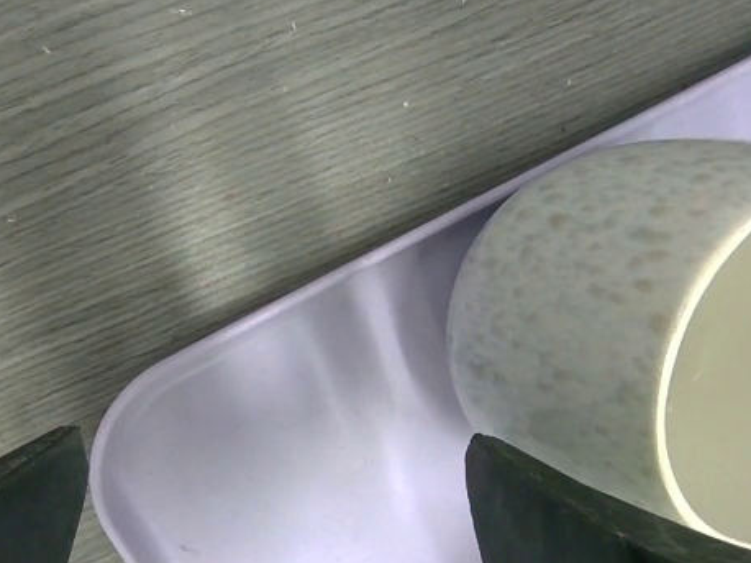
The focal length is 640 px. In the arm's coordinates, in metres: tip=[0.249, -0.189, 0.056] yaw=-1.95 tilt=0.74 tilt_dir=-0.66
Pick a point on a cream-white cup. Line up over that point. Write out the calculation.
Cream-white cup: pixel (628, 317)
Going straight down, the gripper lands at: (242, 405)
Gap right in the picture: about 0.058 m
Gap up in the picture: about 0.033 m
Picture right, in the arm's axes = (cos(yaw), sin(yaw)) = (cos(-1.95), sin(-1.95)) = (-0.370, -0.929)
Picture up, in the arm's axes = (-sin(yaw), cos(yaw)) = (0.929, -0.370)
Move = gap right * picture right + gap up * picture up = 0.058 * (-0.370, -0.929) + 0.033 * (0.929, -0.370) = (0.009, -0.066) m
New position = tip + move = (0.249, -0.189) + (0.009, -0.066) = (0.258, -0.255) m
Distance to move = sqrt(0.009^2 + (-0.066)^2) = 0.067 m
Lined up before the move (within 0.02 m)? 0.067 >= 0.02, so no
